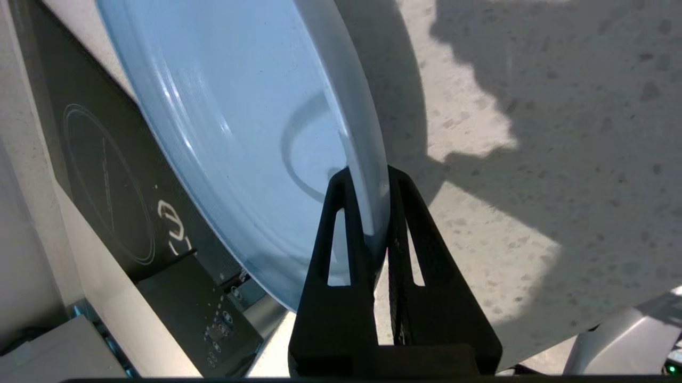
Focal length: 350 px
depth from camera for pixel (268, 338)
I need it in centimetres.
I'd estimate 29 centimetres.
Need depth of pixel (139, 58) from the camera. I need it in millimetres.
It's roughly 197 millimetres from the lens.
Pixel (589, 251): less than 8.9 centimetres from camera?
No.
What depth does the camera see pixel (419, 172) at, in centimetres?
Somewhere near 14 centimetres.
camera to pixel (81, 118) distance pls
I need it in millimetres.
380 millimetres.
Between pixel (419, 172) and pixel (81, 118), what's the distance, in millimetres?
Approximately 405 millimetres.
